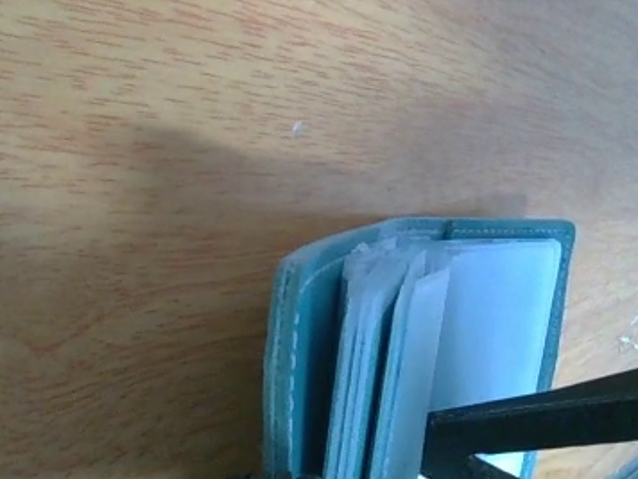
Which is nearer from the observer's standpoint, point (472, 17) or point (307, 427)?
point (307, 427)

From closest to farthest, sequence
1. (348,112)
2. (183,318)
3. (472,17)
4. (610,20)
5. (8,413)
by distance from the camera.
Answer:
(8,413)
(183,318)
(348,112)
(472,17)
(610,20)

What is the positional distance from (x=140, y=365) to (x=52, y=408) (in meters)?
0.017

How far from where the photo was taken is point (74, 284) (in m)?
0.104

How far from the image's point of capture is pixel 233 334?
0.436 ft

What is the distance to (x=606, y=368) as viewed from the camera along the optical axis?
318 mm

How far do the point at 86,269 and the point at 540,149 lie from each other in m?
0.160

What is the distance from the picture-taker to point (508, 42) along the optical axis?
195 millimetres

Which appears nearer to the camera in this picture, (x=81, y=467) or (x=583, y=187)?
(x=81, y=467)

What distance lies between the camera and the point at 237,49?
12.1 cm

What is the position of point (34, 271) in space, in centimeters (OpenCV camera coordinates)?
(-4.1, 0.5, 9.9)

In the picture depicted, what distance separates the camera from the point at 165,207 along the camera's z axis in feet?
0.378

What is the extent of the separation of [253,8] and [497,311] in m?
0.103

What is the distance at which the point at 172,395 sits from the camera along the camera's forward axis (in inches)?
4.86

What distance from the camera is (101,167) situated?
0.105m

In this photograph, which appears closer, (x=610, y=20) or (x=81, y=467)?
(x=81, y=467)

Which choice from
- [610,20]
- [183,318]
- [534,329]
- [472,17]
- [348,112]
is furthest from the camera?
[610,20]

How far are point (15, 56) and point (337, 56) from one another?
6.8cm

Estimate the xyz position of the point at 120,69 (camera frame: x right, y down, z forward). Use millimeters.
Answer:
(-30, -26, 105)

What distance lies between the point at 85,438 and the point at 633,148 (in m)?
0.251

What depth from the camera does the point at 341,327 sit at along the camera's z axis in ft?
0.376

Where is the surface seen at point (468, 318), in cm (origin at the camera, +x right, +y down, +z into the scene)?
(3.7, 2.0, 17.6)

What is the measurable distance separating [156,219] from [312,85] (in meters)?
0.044
